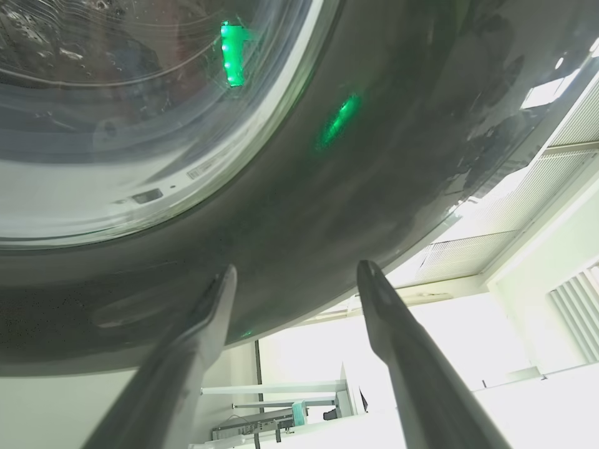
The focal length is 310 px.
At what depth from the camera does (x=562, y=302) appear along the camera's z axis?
73.12 inches

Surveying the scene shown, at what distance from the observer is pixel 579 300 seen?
69.23 inches

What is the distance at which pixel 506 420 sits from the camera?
995mm

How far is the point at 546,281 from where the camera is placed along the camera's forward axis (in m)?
1.973

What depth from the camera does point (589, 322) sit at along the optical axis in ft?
5.523

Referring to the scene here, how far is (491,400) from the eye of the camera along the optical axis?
3.429 feet

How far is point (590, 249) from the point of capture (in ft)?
5.719

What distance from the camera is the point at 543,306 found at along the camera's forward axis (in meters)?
1.970

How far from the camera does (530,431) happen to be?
3.175 ft
